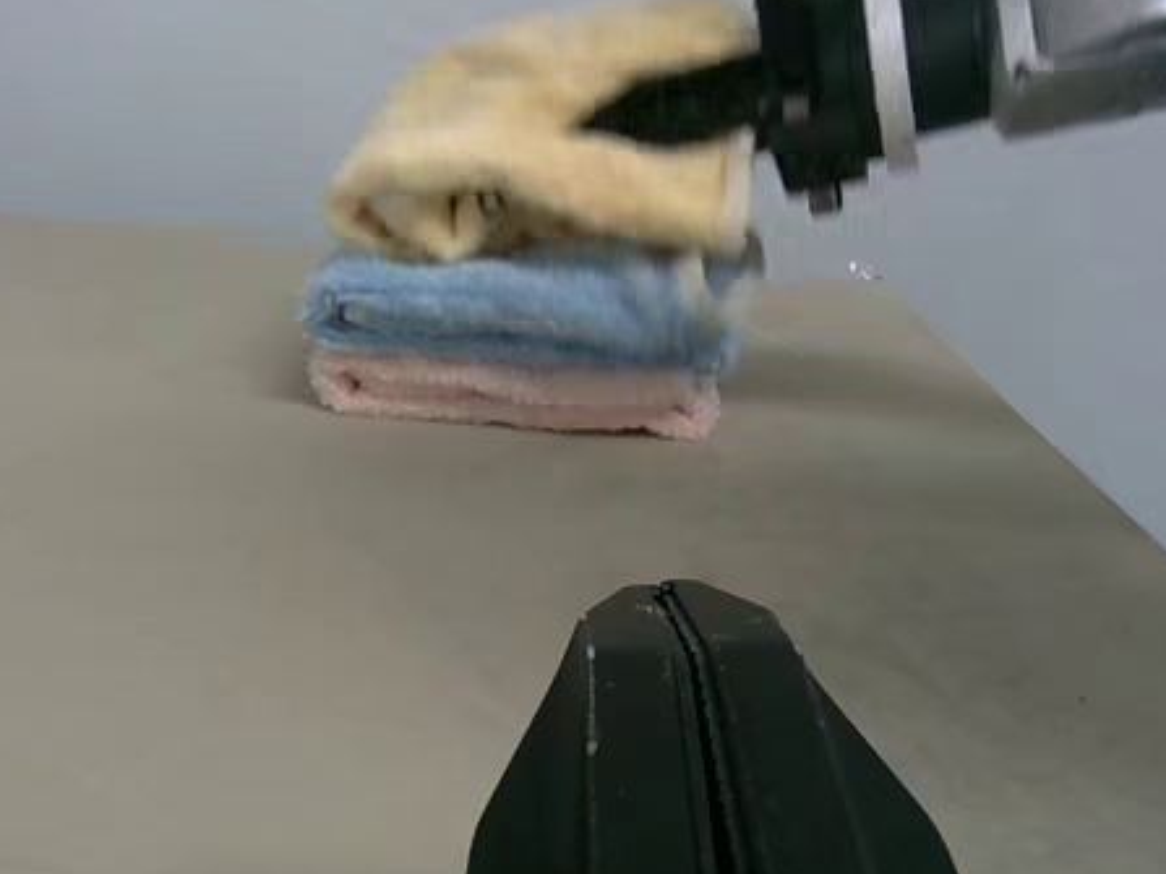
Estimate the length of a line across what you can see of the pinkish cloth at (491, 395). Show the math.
Physical span ≈ 14.6 cm
Edges: (315, 387), (719, 406)
Apparent span = √((719 − 315)² + (406 − 387)²) = 404 px
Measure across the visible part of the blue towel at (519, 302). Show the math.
Physical span ≈ 14.2 cm
Edges: (306, 294), (734, 311)
Apparent span = √((734 − 306)² + (311 − 294)²) = 428 px
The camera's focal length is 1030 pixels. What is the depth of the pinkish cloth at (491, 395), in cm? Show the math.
Depth = focal length × physical span / apparent span = 1030 × 14.6 / 404 = 37.2 cm
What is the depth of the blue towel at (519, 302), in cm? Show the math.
Depth = focal length × physical span / apparent span = 1030 × 14.2 / 428 = 34.2 cm
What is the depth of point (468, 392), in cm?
36.6
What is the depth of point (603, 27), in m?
0.353
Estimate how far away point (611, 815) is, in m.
0.063
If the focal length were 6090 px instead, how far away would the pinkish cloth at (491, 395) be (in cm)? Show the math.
Depth = focal length × physical span / apparent span = 6090 × 14.6 / 404 = 220.1 cm
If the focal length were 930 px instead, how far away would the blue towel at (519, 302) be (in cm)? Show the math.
Depth = focal length × physical span / apparent span = 930 × 14.2 / 428 = 30.9 cm
